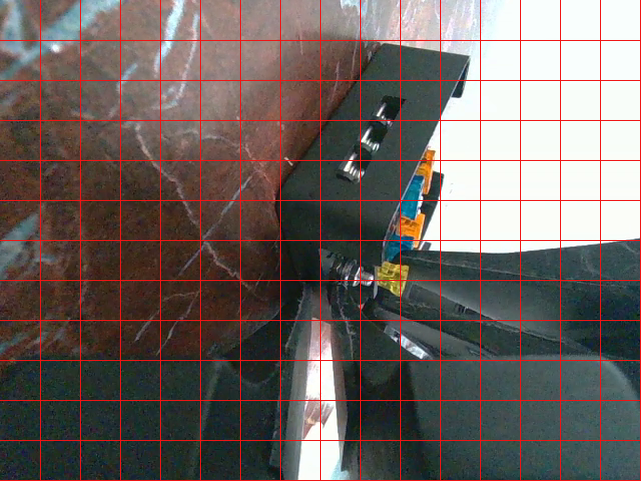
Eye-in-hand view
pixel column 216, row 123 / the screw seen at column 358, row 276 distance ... 73 millimeters
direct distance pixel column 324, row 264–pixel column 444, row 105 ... 61 millimeters
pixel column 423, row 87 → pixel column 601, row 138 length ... 631 millimeters
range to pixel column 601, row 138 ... 599 millimeters
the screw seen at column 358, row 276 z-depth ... 132 millimeters
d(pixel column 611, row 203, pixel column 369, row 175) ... 703 millimeters
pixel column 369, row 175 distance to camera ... 106 millimeters
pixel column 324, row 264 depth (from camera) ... 123 millimeters
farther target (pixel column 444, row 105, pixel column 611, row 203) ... pixel column 611, row 203
